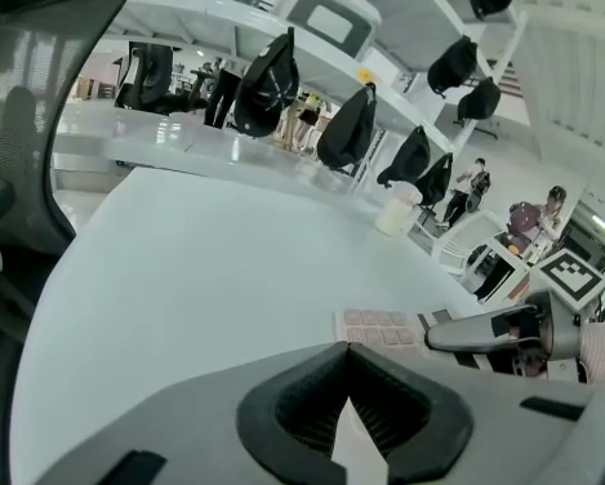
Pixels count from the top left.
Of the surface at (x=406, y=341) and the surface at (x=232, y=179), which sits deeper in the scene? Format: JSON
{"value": "surface at (x=232, y=179)"}

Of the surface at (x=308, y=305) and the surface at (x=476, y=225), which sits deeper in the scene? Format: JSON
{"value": "surface at (x=476, y=225)"}

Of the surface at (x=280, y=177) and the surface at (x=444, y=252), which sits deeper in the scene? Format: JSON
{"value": "surface at (x=444, y=252)"}

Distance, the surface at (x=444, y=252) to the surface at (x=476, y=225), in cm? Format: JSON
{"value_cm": 26.2}

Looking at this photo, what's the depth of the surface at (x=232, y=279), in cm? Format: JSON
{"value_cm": 19.2}

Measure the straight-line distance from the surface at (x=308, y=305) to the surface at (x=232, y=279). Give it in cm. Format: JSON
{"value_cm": 8.0}

